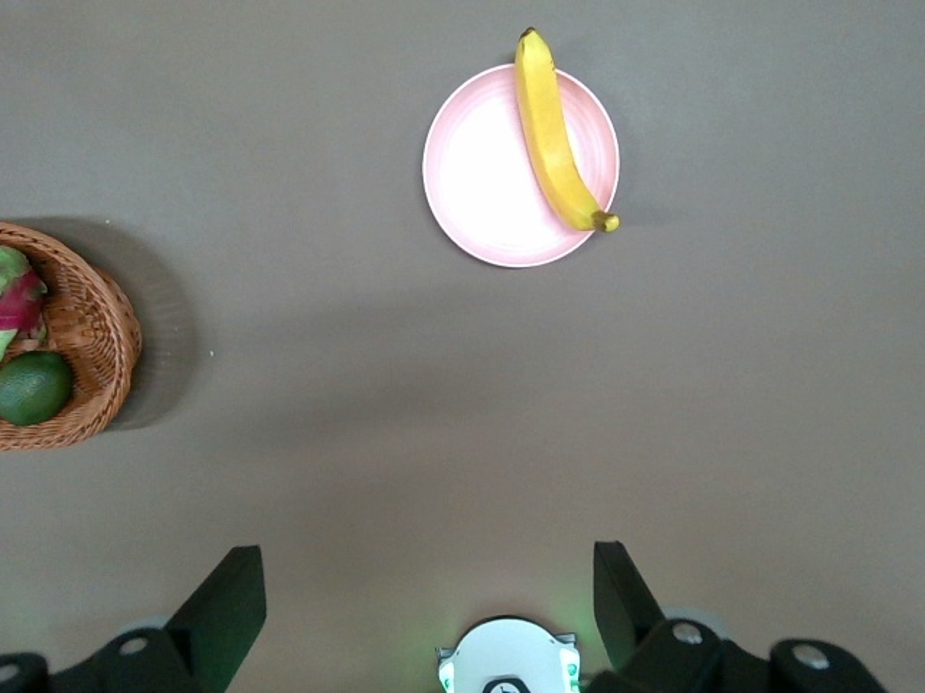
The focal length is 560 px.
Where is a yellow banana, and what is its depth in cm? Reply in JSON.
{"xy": [570, 198], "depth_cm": 53.5}
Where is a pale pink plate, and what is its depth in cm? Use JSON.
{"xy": [486, 201], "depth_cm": 58.0}
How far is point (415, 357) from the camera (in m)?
0.63
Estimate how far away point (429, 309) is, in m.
0.62
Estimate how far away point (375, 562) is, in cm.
70.4
